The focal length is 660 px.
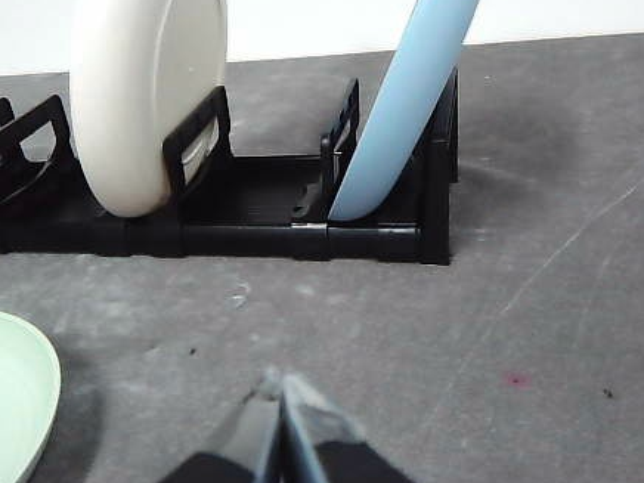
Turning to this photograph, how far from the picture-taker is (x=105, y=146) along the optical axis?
0.358 meters

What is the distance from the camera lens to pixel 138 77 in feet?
1.136

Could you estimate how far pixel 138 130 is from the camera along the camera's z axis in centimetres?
36.6

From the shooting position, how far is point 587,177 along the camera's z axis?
45.2 centimetres

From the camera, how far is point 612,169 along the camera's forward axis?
1.505 ft

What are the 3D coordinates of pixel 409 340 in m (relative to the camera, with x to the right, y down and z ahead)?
(0.044, 0.049, 0.333)

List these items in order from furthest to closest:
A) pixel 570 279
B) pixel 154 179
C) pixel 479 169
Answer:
pixel 479 169, pixel 154 179, pixel 570 279

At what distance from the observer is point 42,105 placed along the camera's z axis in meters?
0.484

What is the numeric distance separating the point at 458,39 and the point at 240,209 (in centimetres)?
20.4

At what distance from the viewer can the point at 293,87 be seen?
0.691 metres

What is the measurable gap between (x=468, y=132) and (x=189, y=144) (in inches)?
9.15

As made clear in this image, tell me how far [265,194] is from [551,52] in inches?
14.66

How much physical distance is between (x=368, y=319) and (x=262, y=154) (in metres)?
0.250

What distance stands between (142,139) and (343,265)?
0.450ft

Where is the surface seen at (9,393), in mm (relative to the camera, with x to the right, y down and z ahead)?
(-155, 75, 321)

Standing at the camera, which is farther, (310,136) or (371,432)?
(310,136)

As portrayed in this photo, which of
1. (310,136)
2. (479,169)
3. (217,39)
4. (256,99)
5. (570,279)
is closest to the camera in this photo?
(570,279)

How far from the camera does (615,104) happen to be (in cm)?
55.3

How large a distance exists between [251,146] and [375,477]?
0.505m

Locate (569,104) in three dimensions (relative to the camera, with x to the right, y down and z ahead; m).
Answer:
(0.202, -0.112, 0.564)

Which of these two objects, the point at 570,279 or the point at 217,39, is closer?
the point at 570,279

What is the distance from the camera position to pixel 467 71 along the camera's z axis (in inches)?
26.13

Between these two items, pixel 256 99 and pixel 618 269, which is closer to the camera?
pixel 618 269
